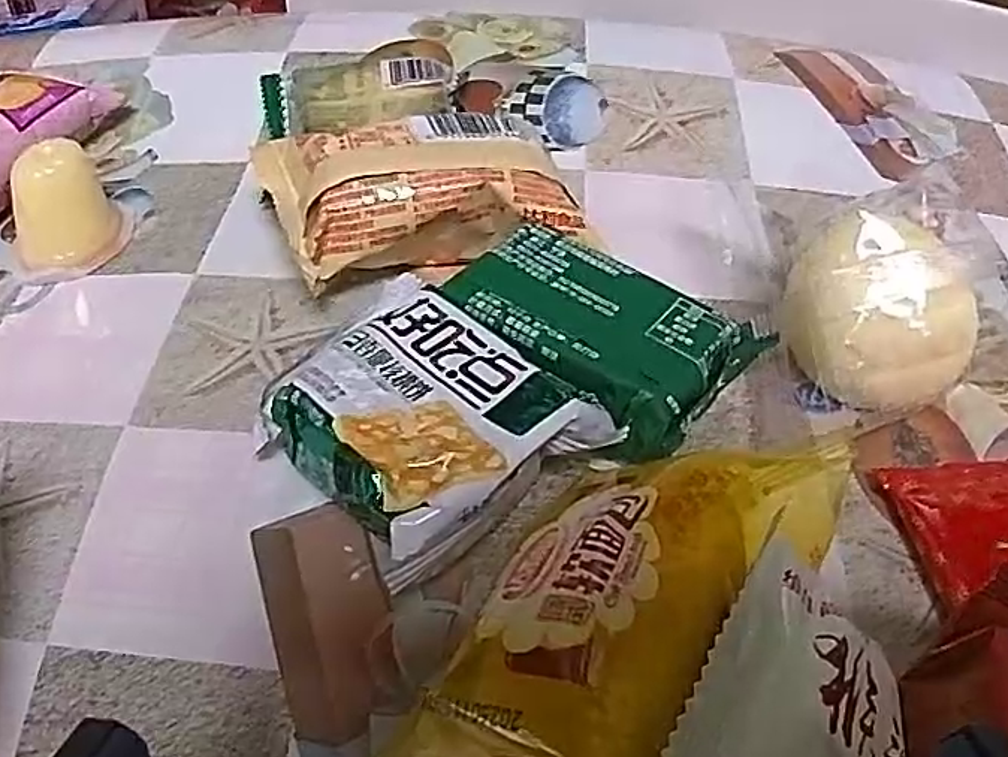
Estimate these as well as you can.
Q: In the camera image, is it false that the yellow packet at [419, 190] isn't on the round bun's left?
A: yes
Q: Between the claim that the green packet at [601, 325] is further left than the yellow packet at [419, 190] and the claim that the yellow packet at [419, 190] is further left than the green packet at [601, 325], which is mistaken, the second claim or the first claim?
A: the first claim
Q: If the image were cropped to keep only x >= width / 2, would the round bun be cut out?
A: no
Q: If the photo were a map with north at the top, would the green packet at [601, 325] be south of the yellow packet at [419, 190]?
A: yes
